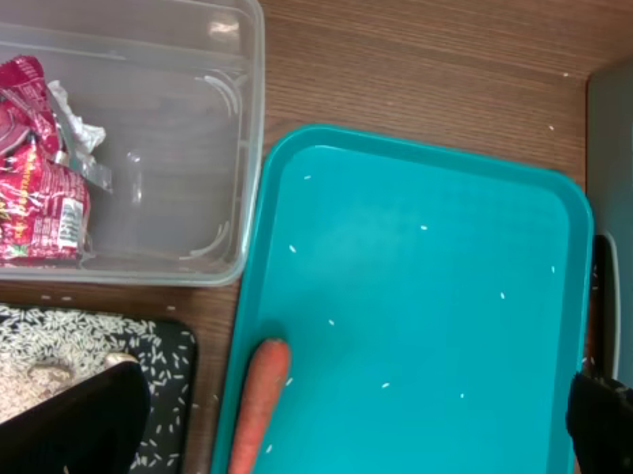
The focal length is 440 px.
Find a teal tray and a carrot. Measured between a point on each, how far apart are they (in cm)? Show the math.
Teal tray: at (417, 275), depth ≈ 38.5 cm
Carrot: at (269, 364), depth ≈ 32.9 cm
Difference across the image ≈ 13.3 cm
Depth difference = 38.5 - 32.9 = 5.6 cm
Distance = sqrt(difference across the image^2 + depth difference^2) = sqrt(13.3^2 + 5.6^2) = 14.4 cm
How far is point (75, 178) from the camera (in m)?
0.284
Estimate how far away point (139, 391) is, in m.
0.093
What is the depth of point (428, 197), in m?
0.394
